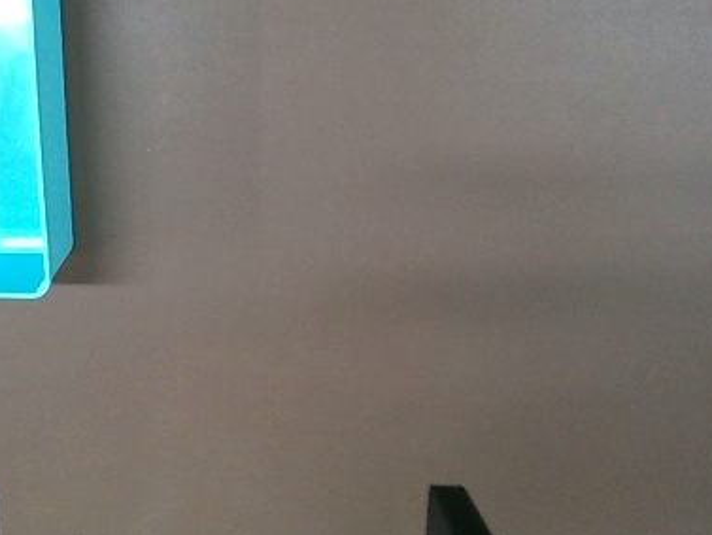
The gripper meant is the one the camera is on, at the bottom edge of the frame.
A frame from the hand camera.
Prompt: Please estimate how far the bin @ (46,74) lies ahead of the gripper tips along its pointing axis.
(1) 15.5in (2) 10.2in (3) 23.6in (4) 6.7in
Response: 1

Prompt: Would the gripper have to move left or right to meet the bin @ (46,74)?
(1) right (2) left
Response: 2

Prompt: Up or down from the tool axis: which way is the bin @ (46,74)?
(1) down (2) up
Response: 2

